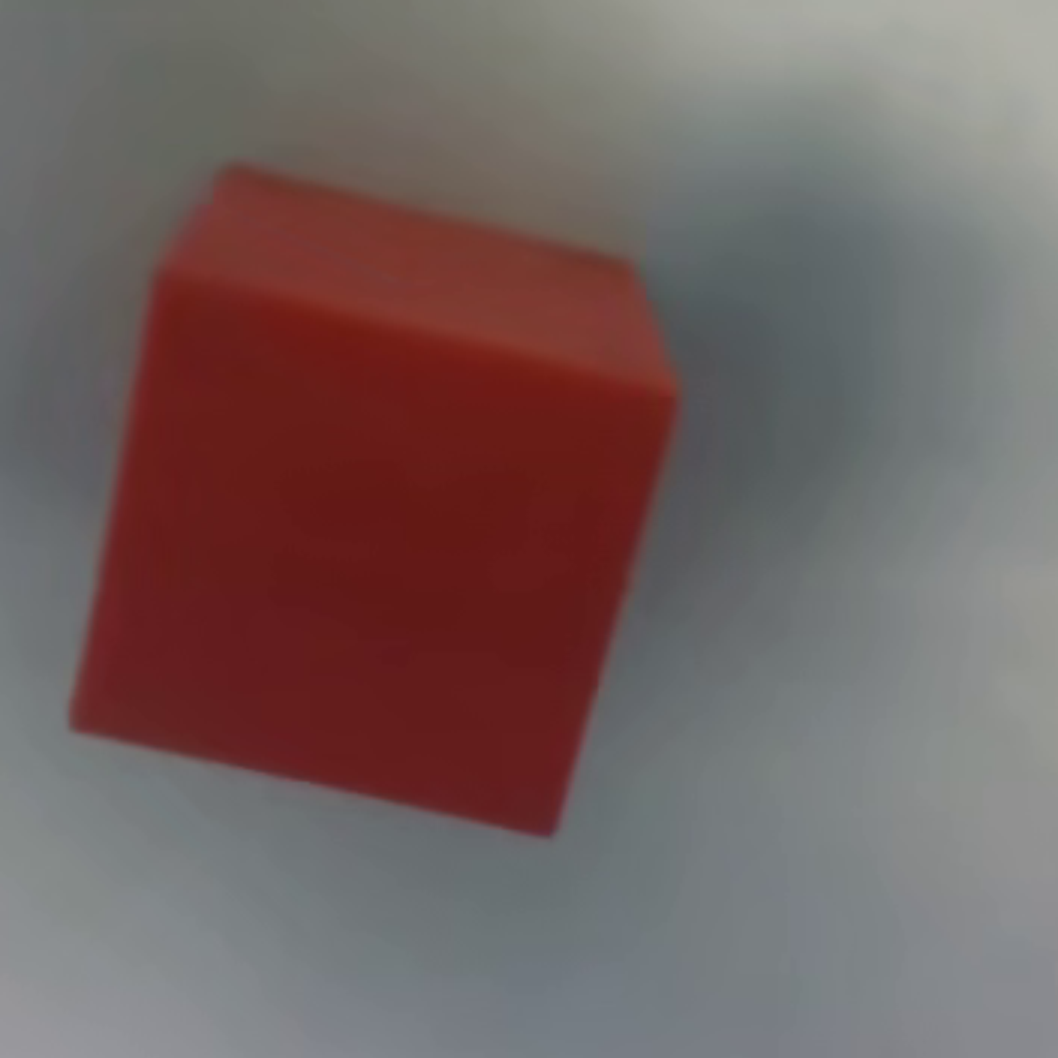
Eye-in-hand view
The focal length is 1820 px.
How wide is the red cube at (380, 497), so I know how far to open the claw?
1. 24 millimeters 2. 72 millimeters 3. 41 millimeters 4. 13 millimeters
3.

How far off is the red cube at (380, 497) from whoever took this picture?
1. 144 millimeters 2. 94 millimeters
1.

